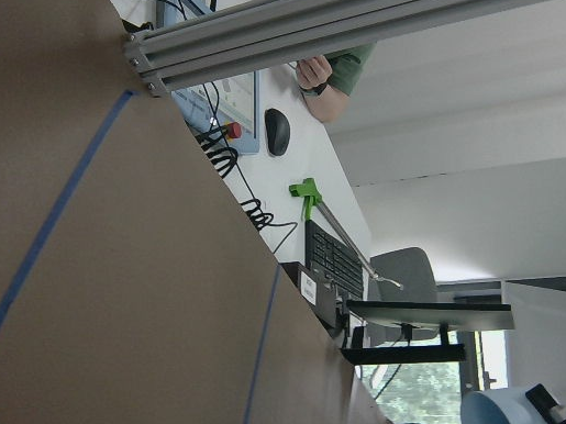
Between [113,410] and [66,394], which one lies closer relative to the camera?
[66,394]

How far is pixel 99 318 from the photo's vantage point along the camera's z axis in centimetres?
48.1

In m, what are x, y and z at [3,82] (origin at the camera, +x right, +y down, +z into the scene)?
(-0.226, -0.105, 0.417)

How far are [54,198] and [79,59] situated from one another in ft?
0.468

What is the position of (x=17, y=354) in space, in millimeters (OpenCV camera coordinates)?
(-207, 111, 398)

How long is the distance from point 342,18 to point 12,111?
0.297 meters

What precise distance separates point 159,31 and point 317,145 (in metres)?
0.917

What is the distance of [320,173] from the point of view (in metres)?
1.430

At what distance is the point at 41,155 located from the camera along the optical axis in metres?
0.442

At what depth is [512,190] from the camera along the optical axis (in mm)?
2321

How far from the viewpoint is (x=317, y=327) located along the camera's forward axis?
3.198ft

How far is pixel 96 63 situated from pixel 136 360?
303mm

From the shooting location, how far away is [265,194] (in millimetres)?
1082

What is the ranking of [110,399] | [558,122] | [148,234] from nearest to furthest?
[110,399], [148,234], [558,122]

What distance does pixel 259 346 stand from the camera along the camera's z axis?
2.494 ft

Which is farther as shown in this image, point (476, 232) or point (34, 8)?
point (476, 232)

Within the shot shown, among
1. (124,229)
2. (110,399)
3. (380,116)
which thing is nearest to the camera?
(110,399)

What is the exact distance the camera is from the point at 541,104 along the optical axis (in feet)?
7.696

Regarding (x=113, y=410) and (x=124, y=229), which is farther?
(x=124, y=229)

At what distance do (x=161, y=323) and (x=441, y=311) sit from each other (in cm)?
62.0

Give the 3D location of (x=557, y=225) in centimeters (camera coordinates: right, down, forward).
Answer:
(133.0, 6.7, 245.4)

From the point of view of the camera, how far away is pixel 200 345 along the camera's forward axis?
0.624 metres

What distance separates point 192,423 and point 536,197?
2178 mm
